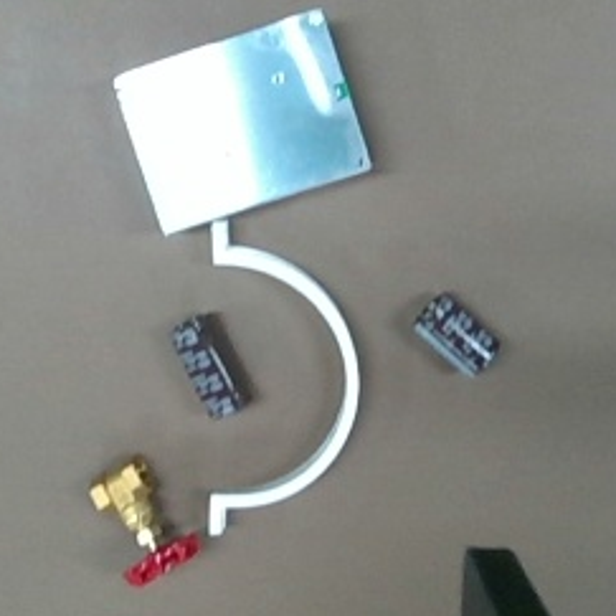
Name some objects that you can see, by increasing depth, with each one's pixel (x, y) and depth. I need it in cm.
silver metal plate: [226, 128], 58.3 cm
white curved plastic part: [290, 275], 60.8 cm
brass valve: [128, 490], 62.3 cm

